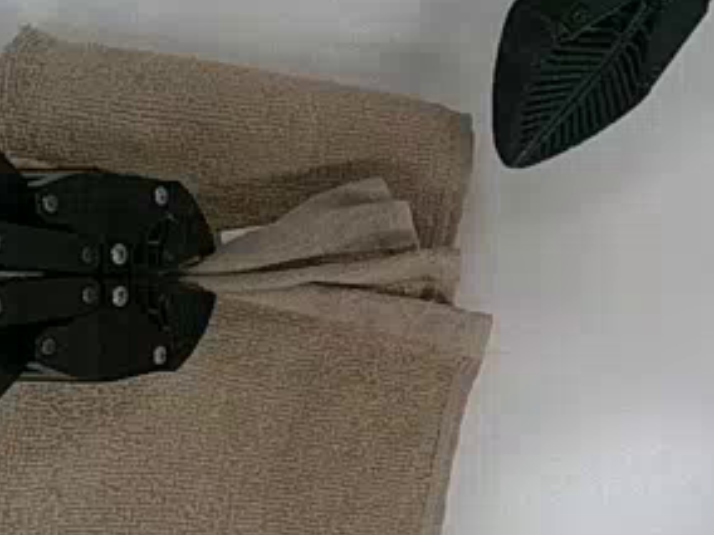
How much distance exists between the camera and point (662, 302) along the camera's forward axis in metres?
0.282

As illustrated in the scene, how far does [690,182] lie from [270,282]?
229mm

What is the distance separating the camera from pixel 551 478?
27.9 centimetres

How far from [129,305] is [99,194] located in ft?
0.108

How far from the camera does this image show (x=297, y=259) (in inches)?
8.11

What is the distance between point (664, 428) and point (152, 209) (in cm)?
28.3

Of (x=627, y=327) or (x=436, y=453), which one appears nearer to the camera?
(x=436, y=453)

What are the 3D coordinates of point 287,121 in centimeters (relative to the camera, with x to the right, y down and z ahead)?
(-2.8, -5.9, 22.3)

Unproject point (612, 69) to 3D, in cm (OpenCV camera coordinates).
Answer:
(9.0, -7.0, 18.6)

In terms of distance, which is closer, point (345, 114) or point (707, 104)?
point (345, 114)

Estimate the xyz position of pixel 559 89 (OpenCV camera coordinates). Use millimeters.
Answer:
(71, -62, 186)

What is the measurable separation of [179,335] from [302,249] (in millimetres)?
52

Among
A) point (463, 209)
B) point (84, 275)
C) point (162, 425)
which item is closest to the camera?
point (84, 275)

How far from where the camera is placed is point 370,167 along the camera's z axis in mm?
228

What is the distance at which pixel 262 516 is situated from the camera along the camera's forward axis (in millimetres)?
222

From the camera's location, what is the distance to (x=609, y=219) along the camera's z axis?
0.272 metres

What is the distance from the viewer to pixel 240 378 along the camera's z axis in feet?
0.723

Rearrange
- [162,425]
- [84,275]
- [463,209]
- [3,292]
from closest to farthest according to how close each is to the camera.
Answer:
[3,292]
[84,275]
[162,425]
[463,209]

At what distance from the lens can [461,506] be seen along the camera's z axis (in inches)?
10.67

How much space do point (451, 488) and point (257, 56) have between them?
222 millimetres

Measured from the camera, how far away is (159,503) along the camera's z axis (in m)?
0.216

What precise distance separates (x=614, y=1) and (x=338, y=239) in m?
0.122
